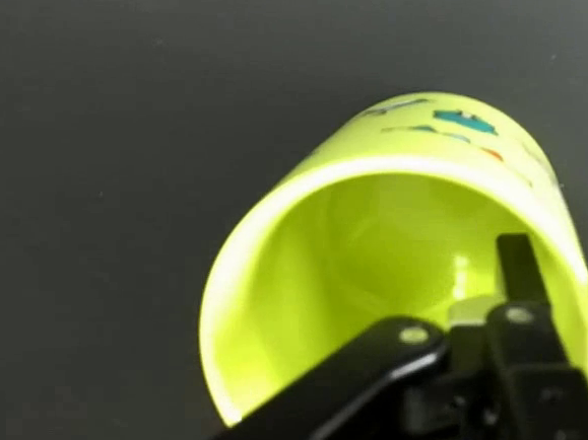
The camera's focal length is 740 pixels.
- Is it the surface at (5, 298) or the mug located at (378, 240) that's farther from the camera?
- The surface at (5, 298)
